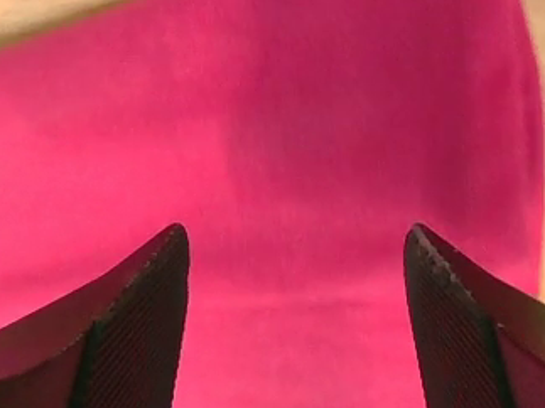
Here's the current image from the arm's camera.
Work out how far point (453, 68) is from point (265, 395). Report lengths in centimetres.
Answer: 12.6 cm
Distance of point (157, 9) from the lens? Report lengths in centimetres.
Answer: 15.5 cm
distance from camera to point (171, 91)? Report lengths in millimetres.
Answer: 165 mm
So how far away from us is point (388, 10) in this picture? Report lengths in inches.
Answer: 6.0 in
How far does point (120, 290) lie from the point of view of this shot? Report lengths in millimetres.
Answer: 107 mm
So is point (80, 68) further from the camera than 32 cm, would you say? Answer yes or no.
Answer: No
